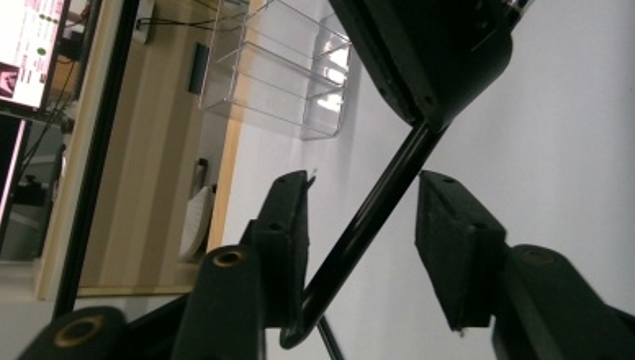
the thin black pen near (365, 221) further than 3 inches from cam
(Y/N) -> Y.
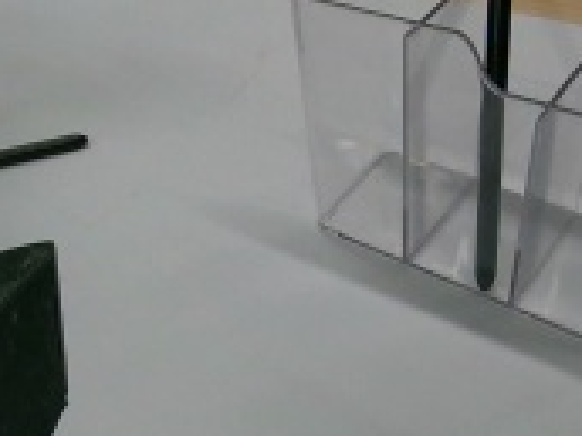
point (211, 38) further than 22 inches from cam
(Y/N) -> N.
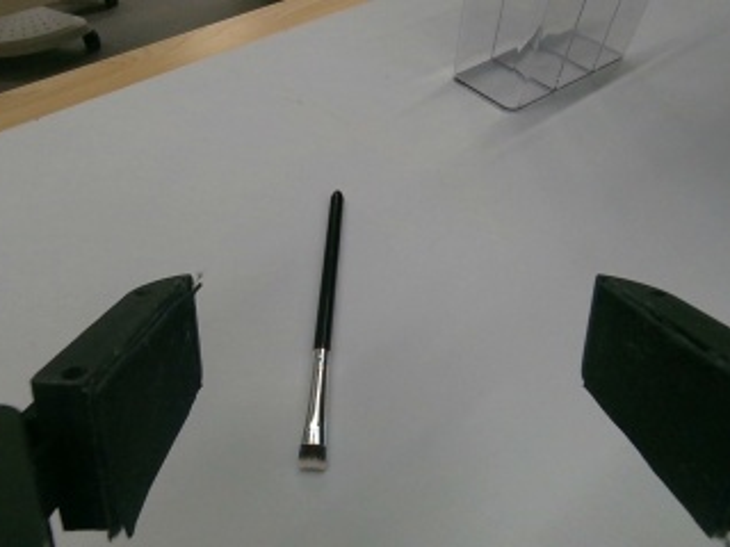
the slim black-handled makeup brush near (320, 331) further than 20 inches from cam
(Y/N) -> N.
